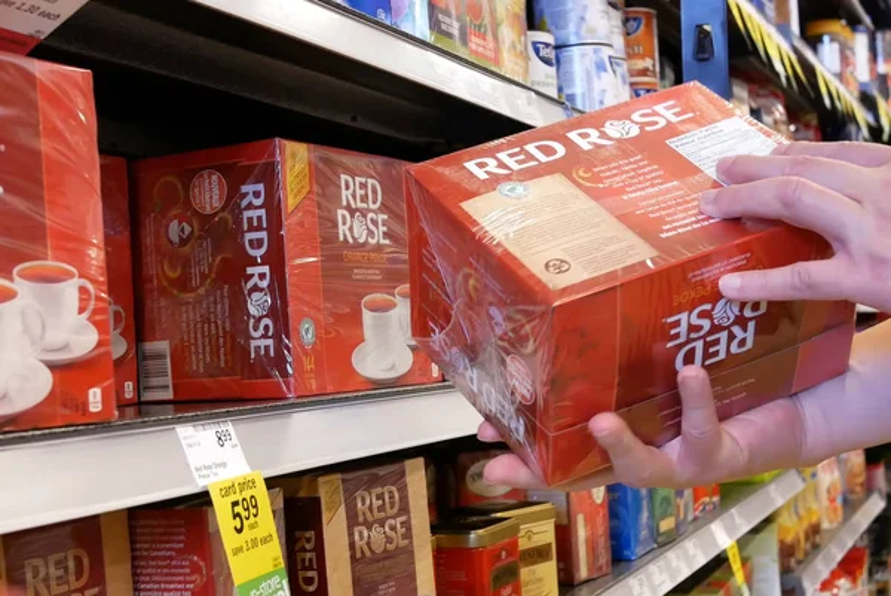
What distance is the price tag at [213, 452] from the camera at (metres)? Around 0.97 m.
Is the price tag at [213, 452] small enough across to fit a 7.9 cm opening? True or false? true
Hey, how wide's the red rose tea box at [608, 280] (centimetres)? My estimate is 20 cm.
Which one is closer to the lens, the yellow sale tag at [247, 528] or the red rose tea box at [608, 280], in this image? The red rose tea box is nearer the lens.
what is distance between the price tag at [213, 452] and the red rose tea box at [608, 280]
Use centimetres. They're about 28 cm apart.
